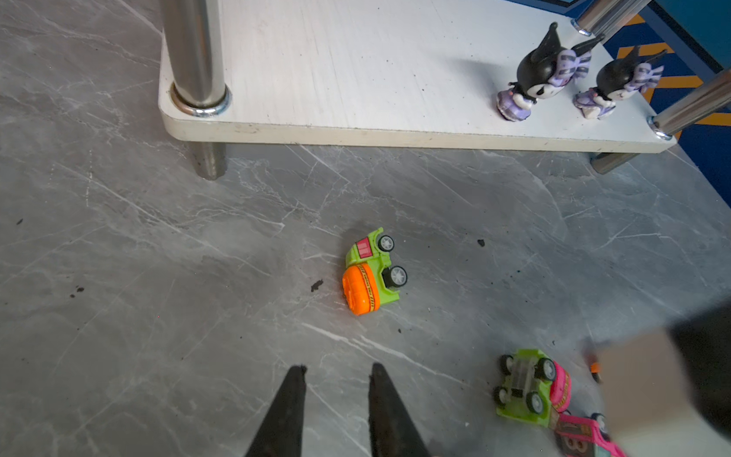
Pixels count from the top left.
The green-orange car seen at (370, 273) is less than 90 mm from camera, true? Answer: nope
Given the surface at (205, 128) and the surface at (610, 249), return the one farther from the camera. Answer: the surface at (610, 249)
If you measured straight from the green-orange car seen at (370, 273) to the surface at (498, 114) with a ruler, what would you get? Answer: 168 mm
How far off is the surface at (388, 426) from the surface at (443, 373)? Answer: 159 mm
Report the depth value at the surface at (327, 225). Answer: 223 mm
quick q: the surface at (388, 426) under 90 mm from the cam? Answer: yep
